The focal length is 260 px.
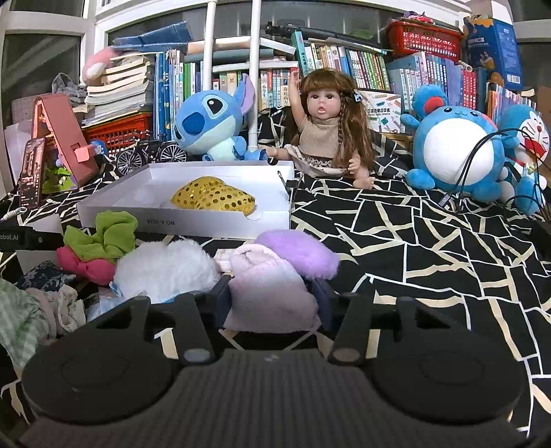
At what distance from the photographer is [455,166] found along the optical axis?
14.78 inches

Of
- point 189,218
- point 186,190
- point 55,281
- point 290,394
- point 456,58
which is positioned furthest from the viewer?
point 456,58

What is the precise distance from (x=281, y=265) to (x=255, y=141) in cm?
45.6

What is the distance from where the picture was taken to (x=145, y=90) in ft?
1.639

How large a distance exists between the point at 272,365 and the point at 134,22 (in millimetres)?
1049

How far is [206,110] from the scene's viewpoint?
43.6 cm

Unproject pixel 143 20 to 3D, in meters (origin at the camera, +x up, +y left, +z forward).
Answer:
(0.707, 0.454, 0.611)

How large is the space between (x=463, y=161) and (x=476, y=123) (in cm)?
9.1

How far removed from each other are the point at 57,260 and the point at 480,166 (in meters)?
0.616

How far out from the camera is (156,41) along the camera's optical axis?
56.1 centimetres

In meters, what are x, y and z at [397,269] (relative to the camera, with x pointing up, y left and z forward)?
(-0.048, -0.124, 0.232)

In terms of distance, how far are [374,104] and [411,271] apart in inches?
17.80

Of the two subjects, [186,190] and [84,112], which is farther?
[84,112]

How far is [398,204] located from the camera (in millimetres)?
375

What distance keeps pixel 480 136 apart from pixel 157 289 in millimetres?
537

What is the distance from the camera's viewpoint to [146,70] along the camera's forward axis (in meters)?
0.518

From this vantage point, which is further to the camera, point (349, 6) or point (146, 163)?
point (349, 6)

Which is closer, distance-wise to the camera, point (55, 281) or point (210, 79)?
point (55, 281)

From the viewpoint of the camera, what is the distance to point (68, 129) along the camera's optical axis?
1.496ft

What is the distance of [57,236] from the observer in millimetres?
197

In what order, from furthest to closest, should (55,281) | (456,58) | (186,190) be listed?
1. (456,58)
2. (186,190)
3. (55,281)

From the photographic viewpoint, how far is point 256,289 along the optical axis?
0.463 ft

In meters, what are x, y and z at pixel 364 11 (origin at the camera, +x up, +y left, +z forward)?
(0.715, -0.314, 0.615)
